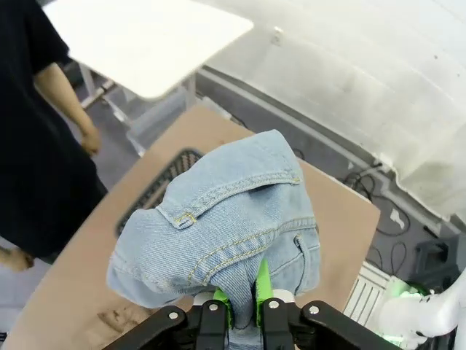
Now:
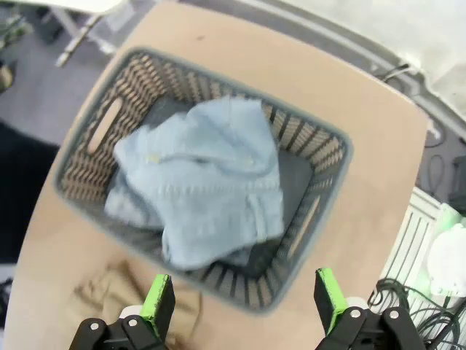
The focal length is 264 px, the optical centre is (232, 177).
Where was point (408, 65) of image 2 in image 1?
[382, 164]
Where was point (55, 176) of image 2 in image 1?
[121, 223]
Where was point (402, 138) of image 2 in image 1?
[356, 226]
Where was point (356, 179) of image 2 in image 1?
[320, 253]
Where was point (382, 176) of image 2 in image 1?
[339, 253]
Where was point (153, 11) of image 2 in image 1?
[188, 111]
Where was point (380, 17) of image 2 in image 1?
[360, 121]
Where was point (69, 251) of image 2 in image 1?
[100, 281]
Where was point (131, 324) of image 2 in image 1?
on the gripper
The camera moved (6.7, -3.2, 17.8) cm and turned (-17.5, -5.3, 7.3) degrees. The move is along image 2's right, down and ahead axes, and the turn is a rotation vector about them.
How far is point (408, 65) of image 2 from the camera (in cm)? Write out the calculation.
Match in image 1: (382, 164)
Lens distortion: too large to triangulate
Depth by eye ≈ 117.0 cm
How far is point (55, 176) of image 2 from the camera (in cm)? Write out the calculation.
Match in image 1: (121, 223)
Lens distortion: too large to triangulate
Depth by eye ≈ 27.1 cm
